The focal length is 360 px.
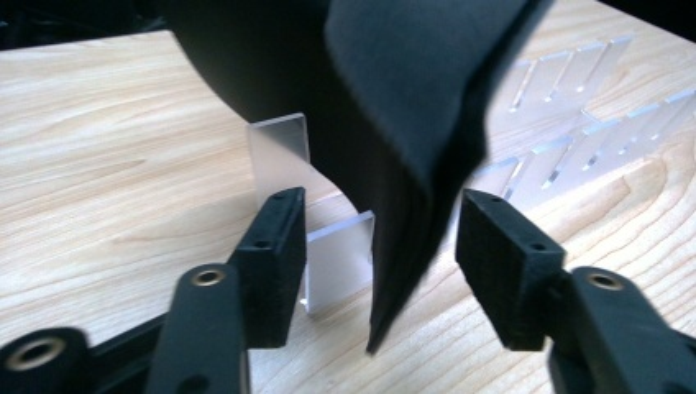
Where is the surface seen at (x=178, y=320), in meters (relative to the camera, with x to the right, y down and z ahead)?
(-0.027, 0.020, 0.057)

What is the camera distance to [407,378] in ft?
0.599

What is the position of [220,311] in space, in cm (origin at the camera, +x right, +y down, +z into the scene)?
(-2.1, 1.9, 5.9)

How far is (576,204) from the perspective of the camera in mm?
274

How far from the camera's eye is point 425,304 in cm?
21.3

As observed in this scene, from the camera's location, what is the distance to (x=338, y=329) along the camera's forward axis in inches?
7.63

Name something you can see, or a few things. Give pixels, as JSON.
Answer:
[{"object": "clear rack", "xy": [575, 123]}]

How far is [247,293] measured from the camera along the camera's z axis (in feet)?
0.250

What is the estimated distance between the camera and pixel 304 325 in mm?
191

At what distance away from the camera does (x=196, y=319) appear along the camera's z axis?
0.187 feet

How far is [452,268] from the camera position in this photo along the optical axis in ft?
0.763
